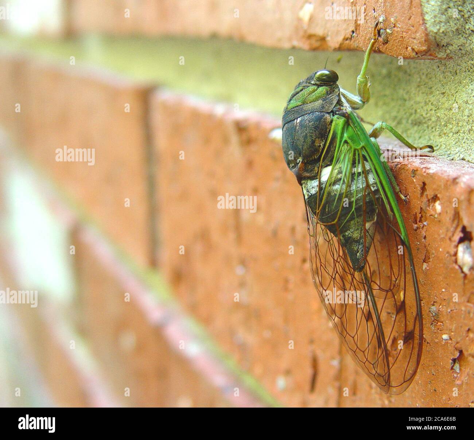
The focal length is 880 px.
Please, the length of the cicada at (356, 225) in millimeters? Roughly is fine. 50
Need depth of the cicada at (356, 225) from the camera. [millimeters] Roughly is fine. 130
